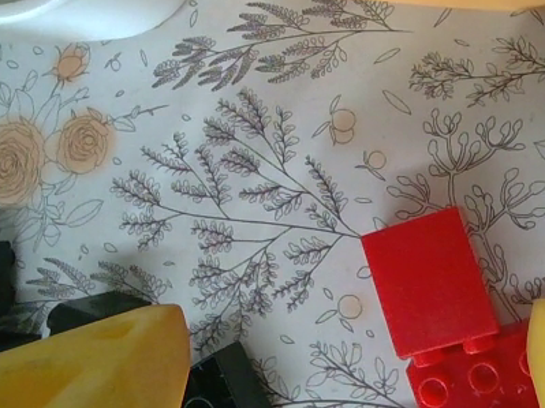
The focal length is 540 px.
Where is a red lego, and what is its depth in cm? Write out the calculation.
Location: (435, 300)
Endpoints: (410, 221), (449, 346)
Apparent size = sqrt((449 - 410)^2 + (346 - 221)^2) = 131 px
Physical size: about 3.8 cm
Depth = focal length * physical size / apparent size = 540 * 3.8 / 131 = 15.7 cm
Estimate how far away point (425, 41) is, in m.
0.202
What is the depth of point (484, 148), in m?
0.191
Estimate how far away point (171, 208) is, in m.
0.221
